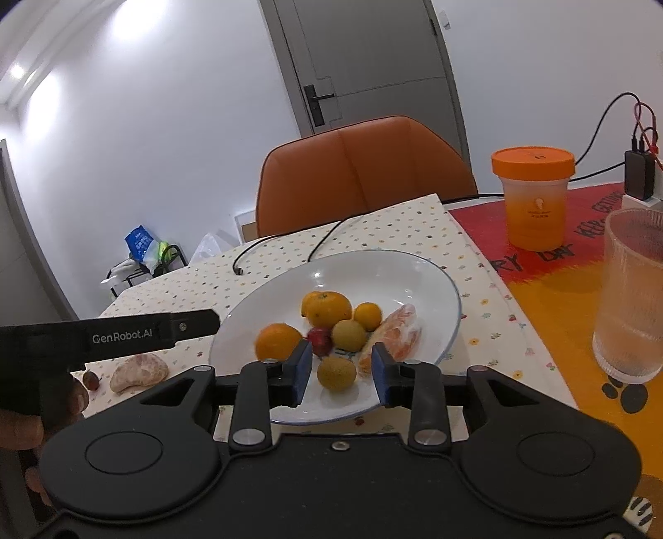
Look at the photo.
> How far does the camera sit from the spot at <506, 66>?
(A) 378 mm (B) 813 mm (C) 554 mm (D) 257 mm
B
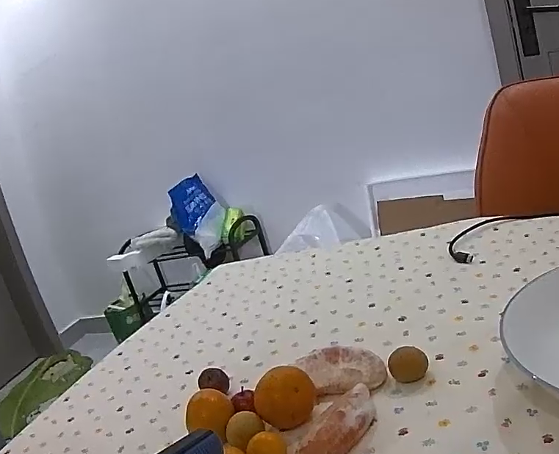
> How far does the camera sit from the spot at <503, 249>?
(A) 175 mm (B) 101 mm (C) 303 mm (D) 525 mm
D
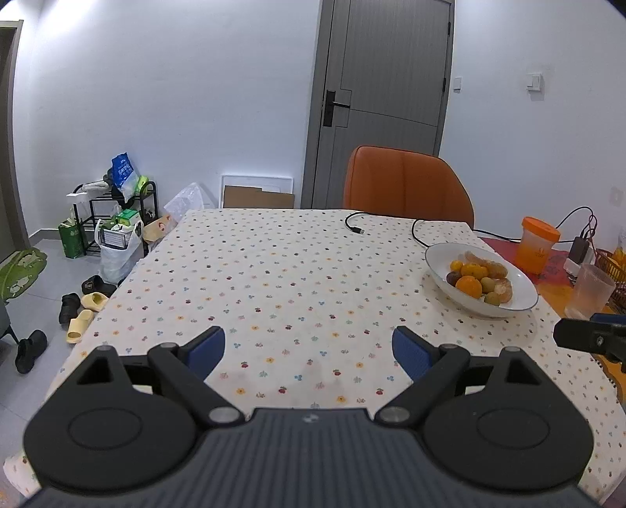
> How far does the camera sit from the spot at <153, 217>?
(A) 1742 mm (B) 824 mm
A
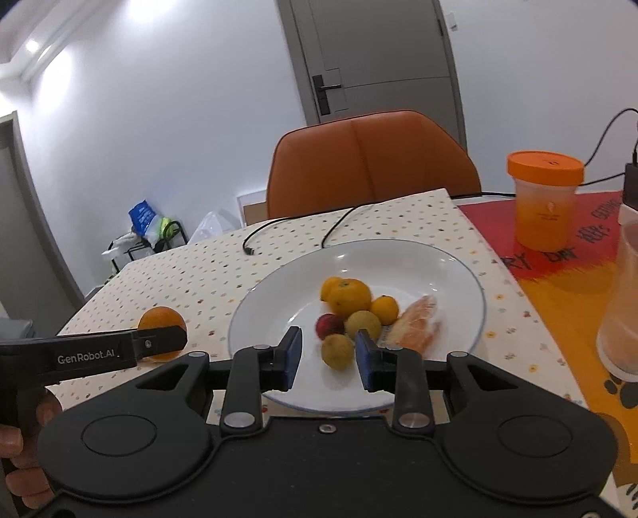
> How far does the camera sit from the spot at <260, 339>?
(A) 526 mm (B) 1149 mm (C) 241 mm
C
